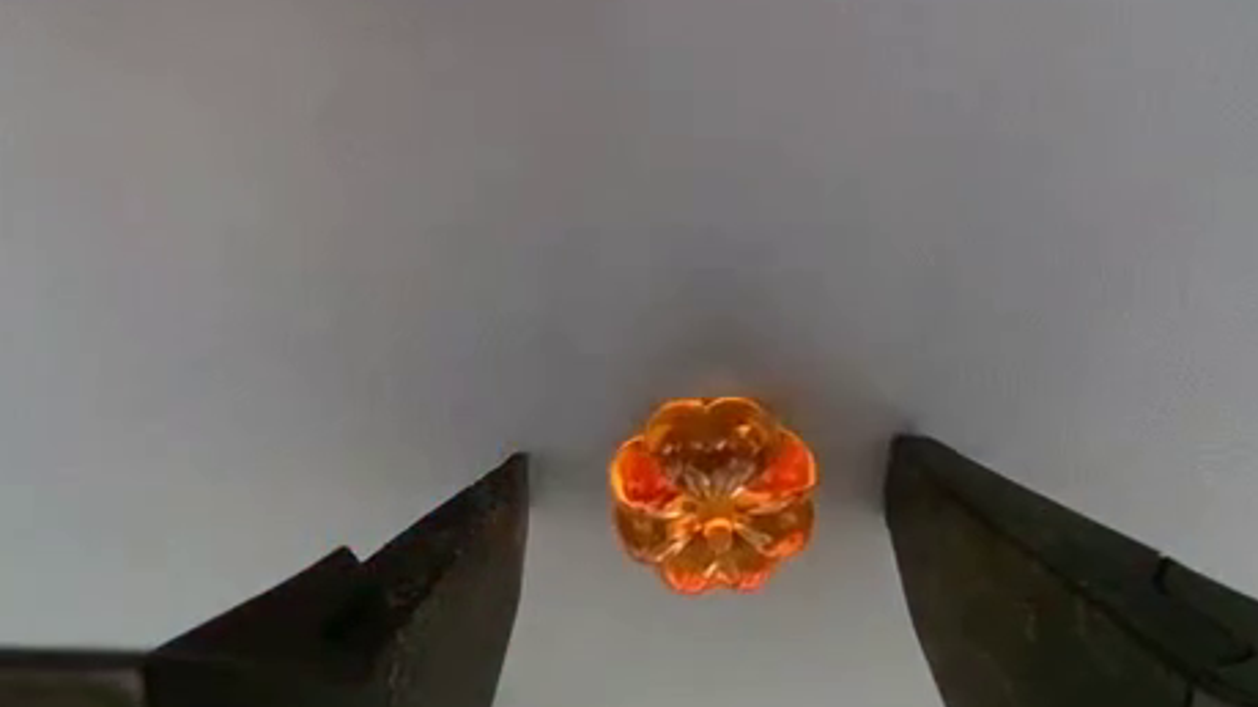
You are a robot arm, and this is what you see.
<question>How far does the orange pumpkin lie from the point of view of this shot in meters? Answer in a sentence.</question>
<answer>It's roughly 0.100 m from the lens.</answer>
<question>To pick up the orange pumpkin, how wide is it across in meters? Answer in a sentence.</question>
<answer>I'd estimate 0.023 m.</answer>
